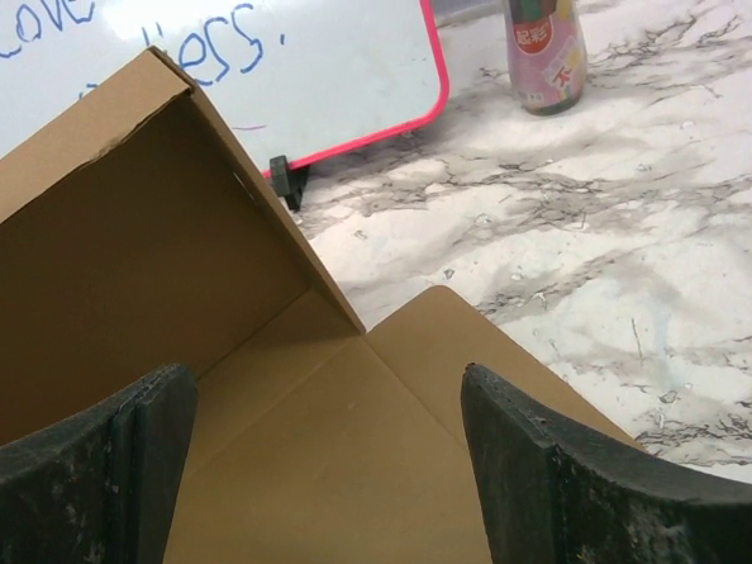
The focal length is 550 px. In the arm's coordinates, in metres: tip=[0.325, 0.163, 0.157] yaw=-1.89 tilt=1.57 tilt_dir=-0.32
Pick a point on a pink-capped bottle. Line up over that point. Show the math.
Pink-capped bottle: pixel (545, 37)
Spot straight below the gripper: (460, 534)
Offset right in the image ≈ 0.108 m
Offset up in the image ≈ 0.262 m
Image right, in the arm's axes = (cos(yaw), sin(yaw)) = (cos(-1.89), sin(-1.89)) = (-0.314, -0.949)
Image up, in the arm's axes = (-sin(yaw), cos(yaw)) = (0.949, -0.314)
Move = offset right × image right + offset up × image up = 0.108 × (-0.314, -0.949) + 0.262 × (0.949, -0.314) = (0.215, -0.185) m
New position = tip + move = (0.325, 0.163) + (0.215, -0.185) = (0.540, -0.022) m
Length of the move = √(0.215² + (-0.185)²) = 0.284 m
Lined up to begin with (within 0.02 m)? 0.284 ≥ 0.02, so no
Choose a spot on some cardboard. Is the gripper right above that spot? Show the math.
Cardboard: pixel (119, 260)
Spot straight below the gripper: (460, 534)
Offset right in the image ≈ -0.133 m
Offset up in the image ≈ 0.121 m
Image right, in the arm's axes = (cos(yaw), sin(yaw)) = (cos(-1.89), sin(-1.89)) = (-0.314, -0.949)
Image up, in the arm's axes = (-sin(yaw), cos(yaw)) = (0.949, -0.314)
Move = offset right × image right + offset up × image up = -0.133 × (-0.314, -0.949) + 0.121 × (0.949, -0.314) = (0.157, 0.088) m
New position = tip + move = (0.325, 0.163) + (0.157, 0.088) = (0.482, 0.251) m
Length of the move = √(0.157² + 0.088²) = 0.180 m
Lined up (within 0.02 m)? 0.180 ≥ 0.02, so no
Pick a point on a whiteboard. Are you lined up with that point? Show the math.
Whiteboard: pixel (317, 72)
Spot straight below the gripper: (460, 534)
Offset right in the image ≈ -0.042 m
Offset up in the image ≈ 0.305 m
Image right, in the arm's axes = (cos(yaw), sin(yaw)) = (cos(-1.89), sin(-1.89)) = (-0.314, -0.949)
Image up, in the arm's axes = (-sin(yaw), cos(yaw)) = (0.949, -0.314)
Move = offset right × image right + offset up × image up = -0.042 × (-0.314, -0.949) + 0.305 × (0.949, -0.314) = (0.303, -0.056) m
New position = tip + move = (0.325, 0.163) + (0.303, -0.056) = (0.628, 0.107) m
Length of the move = √(0.303² + (-0.056)²) = 0.308 m
Lined up (within 0.02 m)? 0.308 ≥ 0.02, so no
